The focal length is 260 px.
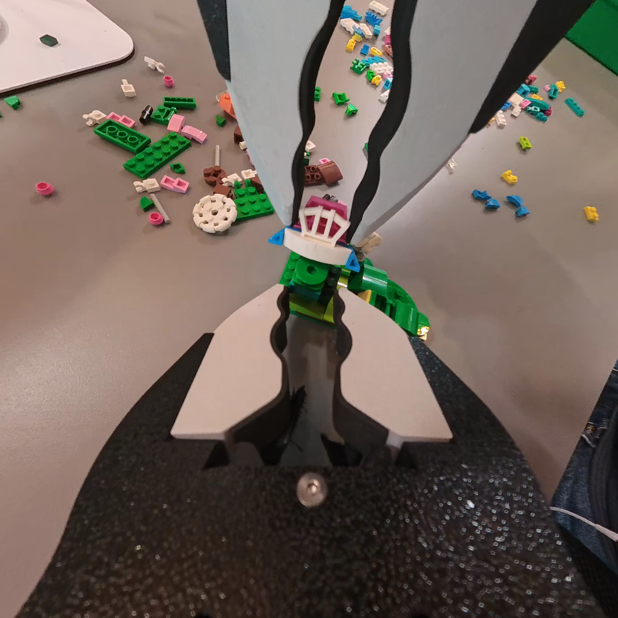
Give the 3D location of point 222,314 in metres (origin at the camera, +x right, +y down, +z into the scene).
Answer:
(-0.051, 0.003, 0.151)

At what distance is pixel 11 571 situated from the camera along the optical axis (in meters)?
0.10

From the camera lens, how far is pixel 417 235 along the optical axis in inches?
8.15

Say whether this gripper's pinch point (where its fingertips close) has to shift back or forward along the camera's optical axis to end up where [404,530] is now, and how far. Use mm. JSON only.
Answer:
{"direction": "back", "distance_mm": 99}

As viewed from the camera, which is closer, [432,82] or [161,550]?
[161,550]

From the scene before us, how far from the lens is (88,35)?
0.709 ft

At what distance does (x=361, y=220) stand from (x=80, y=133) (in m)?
0.21

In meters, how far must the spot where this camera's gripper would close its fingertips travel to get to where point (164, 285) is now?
0.09

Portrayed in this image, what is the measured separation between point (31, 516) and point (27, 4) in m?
0.38

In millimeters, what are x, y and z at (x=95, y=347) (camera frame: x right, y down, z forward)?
(-109, 19, 132)

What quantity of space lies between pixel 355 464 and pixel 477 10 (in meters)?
0.17

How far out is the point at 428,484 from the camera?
0.05 m

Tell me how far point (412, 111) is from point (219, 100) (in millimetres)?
203

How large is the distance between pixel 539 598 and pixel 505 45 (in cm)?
10.8

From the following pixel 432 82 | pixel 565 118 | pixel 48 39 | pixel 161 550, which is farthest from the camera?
pixel 565 118

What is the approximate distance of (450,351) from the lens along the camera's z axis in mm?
172

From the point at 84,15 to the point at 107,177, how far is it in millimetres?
185

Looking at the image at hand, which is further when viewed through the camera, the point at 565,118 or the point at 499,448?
the point at 565,118

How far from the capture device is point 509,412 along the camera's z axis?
16.2cm

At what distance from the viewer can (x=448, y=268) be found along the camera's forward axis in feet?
0.66

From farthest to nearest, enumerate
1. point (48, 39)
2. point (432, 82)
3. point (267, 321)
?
point (48, 39) → point (267, 321) → point (432, 82)

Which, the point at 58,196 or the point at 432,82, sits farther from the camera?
the point at 58,196

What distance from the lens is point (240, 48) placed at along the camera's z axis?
0.229 ft

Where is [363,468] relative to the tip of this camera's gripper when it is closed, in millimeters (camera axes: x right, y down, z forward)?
(11, 43, -89)

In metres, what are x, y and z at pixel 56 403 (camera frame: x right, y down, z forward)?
(-0.117, 0.044, 0.120)

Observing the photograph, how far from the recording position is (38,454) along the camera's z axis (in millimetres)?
112

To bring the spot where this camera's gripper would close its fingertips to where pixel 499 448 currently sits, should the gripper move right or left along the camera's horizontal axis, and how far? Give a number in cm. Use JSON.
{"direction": "right", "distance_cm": 4.4}
